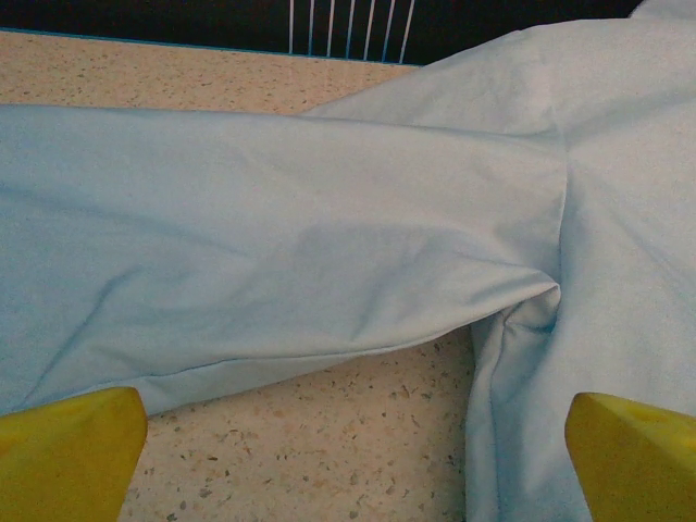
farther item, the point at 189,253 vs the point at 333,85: point at 333,85
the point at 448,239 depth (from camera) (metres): 0.19
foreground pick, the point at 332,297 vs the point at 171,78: point at 332,297
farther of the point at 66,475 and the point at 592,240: point at 592,240
